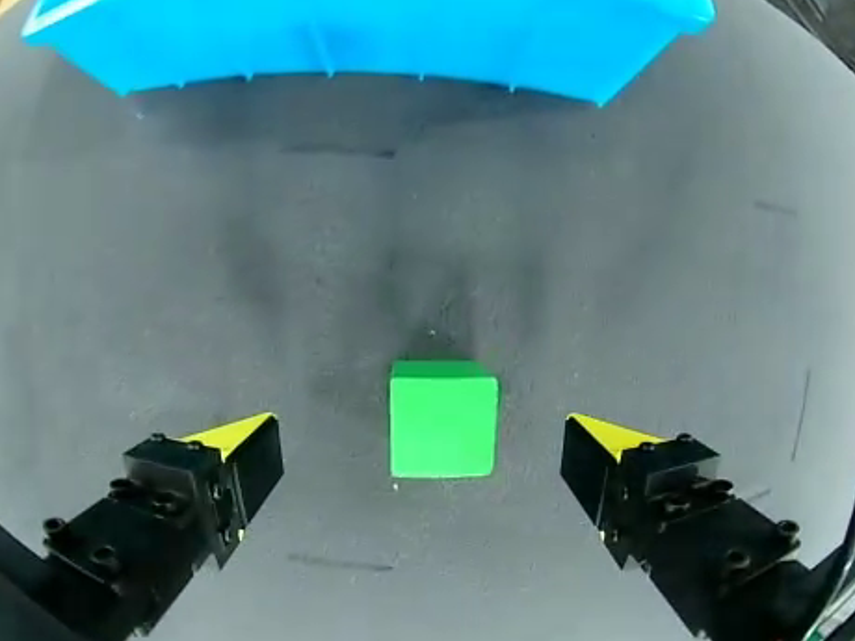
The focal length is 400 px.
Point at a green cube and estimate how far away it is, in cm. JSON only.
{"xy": [443, 398], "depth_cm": 9.7}
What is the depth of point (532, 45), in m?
0.10
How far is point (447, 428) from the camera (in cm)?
9.7
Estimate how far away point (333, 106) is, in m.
0.13
